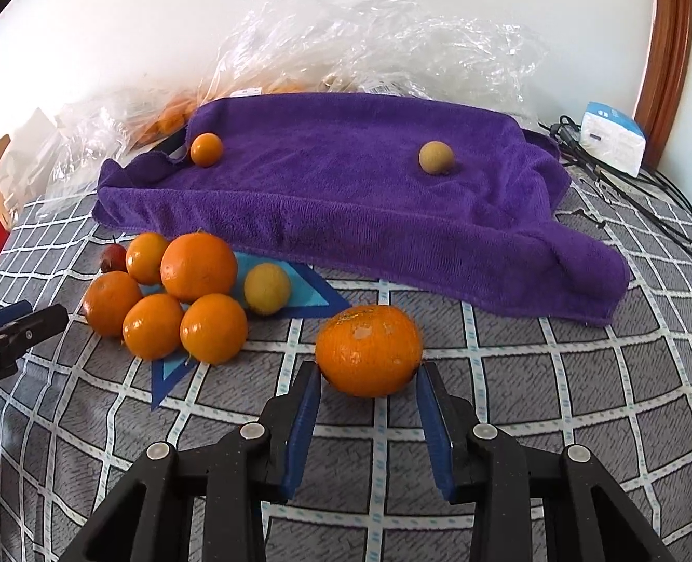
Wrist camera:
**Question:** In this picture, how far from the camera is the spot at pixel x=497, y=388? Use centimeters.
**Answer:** I'd say 12.3 centimeters.

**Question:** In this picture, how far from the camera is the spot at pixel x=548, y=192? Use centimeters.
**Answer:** I'd say 18.0 centimeters.

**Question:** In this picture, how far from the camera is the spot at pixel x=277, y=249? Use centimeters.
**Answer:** I'd say 18.2 centimeters.

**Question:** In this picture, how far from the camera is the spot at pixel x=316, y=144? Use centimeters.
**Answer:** I'd say 27.9 centimeters.

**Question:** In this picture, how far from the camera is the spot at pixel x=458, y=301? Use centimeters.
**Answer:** I'd say 15.6 centimeters.

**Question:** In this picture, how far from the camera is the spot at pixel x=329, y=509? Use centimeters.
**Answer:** I'd say 9.5 centimeters.

